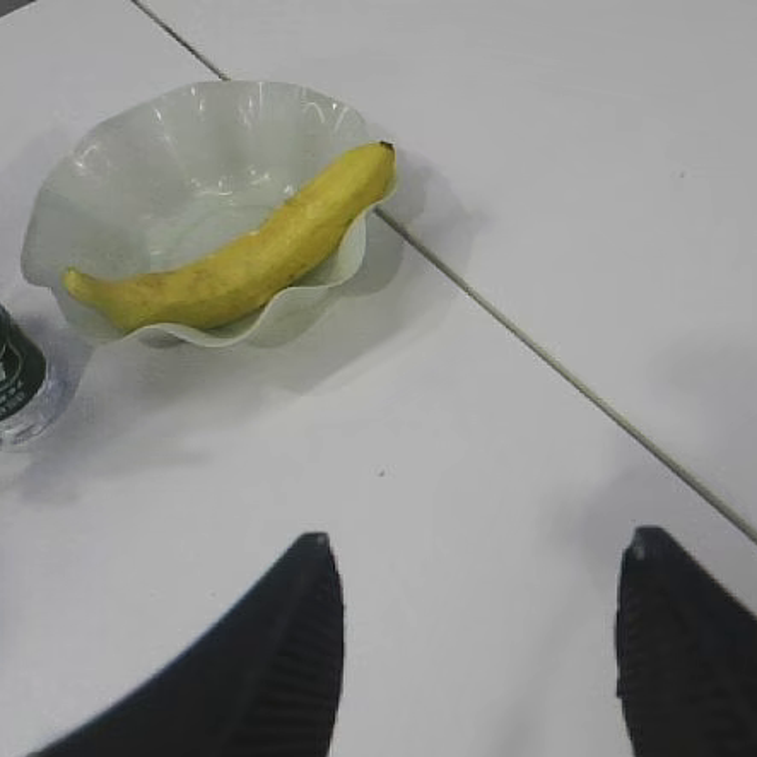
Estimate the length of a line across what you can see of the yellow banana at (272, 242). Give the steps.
Real size ≈ 16.9 cm
Edges: (104, 314), (381, 197)
Apparent size = √((381 − 104)² + (314 − 197)²) = 301 px
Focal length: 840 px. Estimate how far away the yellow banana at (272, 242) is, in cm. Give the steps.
Distance = focal length × real size / apparent size = 840 × 16.9 / 301 = 47.2 cm
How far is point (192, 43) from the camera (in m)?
0.704
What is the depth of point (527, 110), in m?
0.617
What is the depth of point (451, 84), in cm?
64.1
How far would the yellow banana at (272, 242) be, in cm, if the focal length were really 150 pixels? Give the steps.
Distance = focal length × real size / apparent size = 150 × 16.9 / 301 = 8.4 cm
